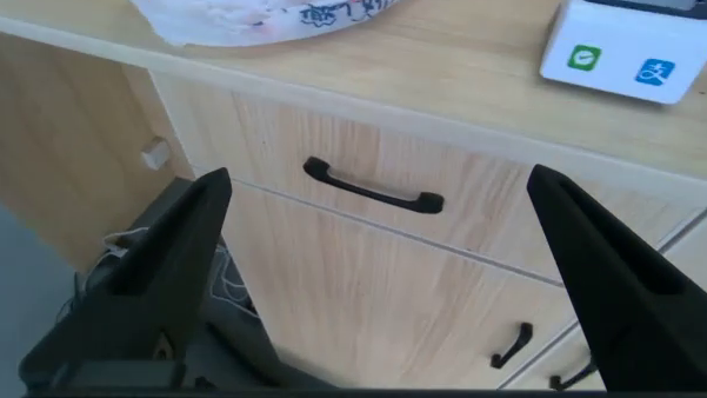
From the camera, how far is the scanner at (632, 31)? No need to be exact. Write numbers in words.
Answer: twenty-six centimetres
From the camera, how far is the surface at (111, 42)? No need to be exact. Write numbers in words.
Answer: thirty-five centimetres
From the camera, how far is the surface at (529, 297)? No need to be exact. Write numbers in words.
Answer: forty centimetres
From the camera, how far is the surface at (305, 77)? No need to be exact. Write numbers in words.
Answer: thirty-one centimetres
